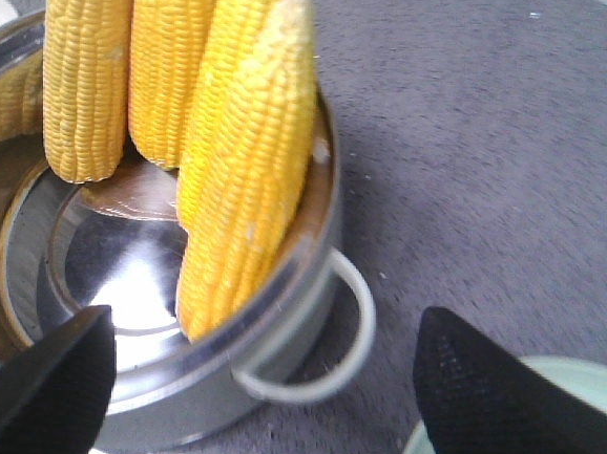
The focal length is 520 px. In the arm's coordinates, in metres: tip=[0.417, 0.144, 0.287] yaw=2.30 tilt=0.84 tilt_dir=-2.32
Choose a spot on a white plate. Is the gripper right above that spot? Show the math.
White plate: at (582, 377)
Going straight down, the gripper lands at: (291, 399)
Offset right in the picture ≈ 0.160 m
Offset up in the picture ≈ 0.025 m
Picture right, in the arm's axes = (cos(yaw), sin(yaw)) = (cos(2.30), sin(2.30)) = (-0.666, 0.746)
Picture up, in the arm's axes = (-sin(yaw), cos(yaw)) = (-0.746, -0.666)
Move = offset right × picture right + offset up × picture up = 0.160 × (-0.666, 0.746) + 0.025 × (-0.746, -0.666) = (-0.125, 0.103) m
New position = tip + move = (0.417, 0.144) + (-0.125, 0.103) = (0.292, 0.247) m
Length of the move = √((-0.125)² + 0.103²) = 0.162 m
Lined up (within 0.02 m)? 0.162 ≥ 0.02, so no
